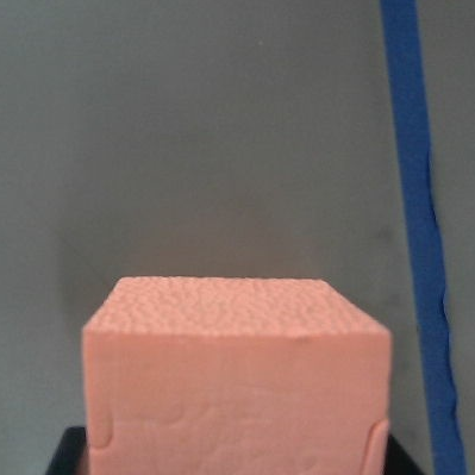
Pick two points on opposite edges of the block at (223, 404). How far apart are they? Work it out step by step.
Real span: about 6.1 cm
Edge pixels: (86, 404), (387, 404)
Span in the image = 387 - 86 = 301 px
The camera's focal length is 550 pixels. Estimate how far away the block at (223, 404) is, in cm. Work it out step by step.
Depth = focal length * real span / span in the image = 550 * 6.1 / 301 = 11.1 cm
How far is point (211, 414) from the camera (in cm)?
10.8
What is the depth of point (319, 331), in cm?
11.0
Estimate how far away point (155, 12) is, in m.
0.16
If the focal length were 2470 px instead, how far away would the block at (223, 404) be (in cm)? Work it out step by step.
Depth = focal length * real span / span in the image = 2470 * 6.1 / 301 = 50.1 cm
